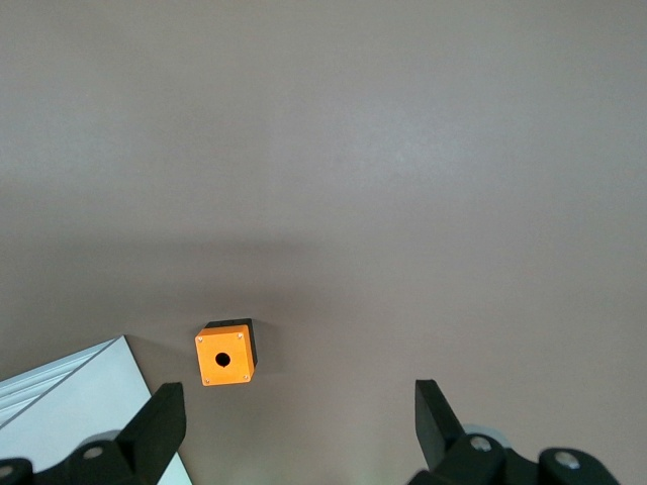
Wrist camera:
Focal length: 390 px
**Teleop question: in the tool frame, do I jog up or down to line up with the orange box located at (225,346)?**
Move down.

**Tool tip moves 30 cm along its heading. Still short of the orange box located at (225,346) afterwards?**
yes

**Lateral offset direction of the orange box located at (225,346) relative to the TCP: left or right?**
From what I can see, left.

